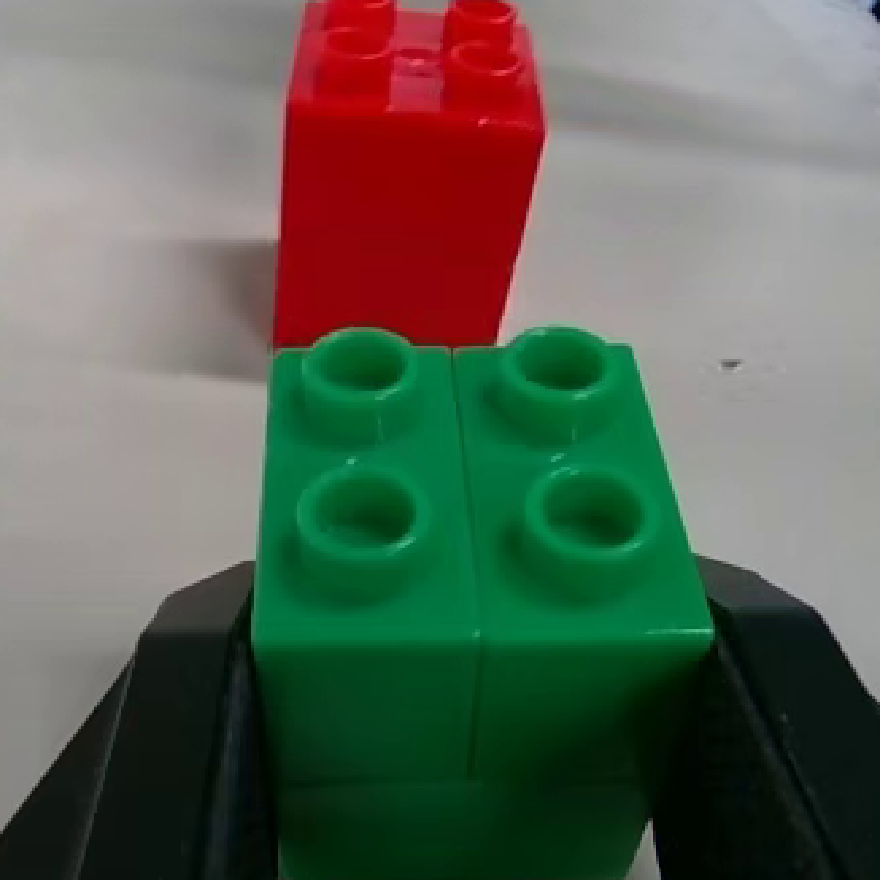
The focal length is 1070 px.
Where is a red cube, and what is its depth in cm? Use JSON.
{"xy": [408, 157], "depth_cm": 12.3}
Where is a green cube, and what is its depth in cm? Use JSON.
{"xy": [462, 597], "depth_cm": 7.5}
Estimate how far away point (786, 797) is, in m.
0.06
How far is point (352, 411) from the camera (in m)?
0.09
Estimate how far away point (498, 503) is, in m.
0.08
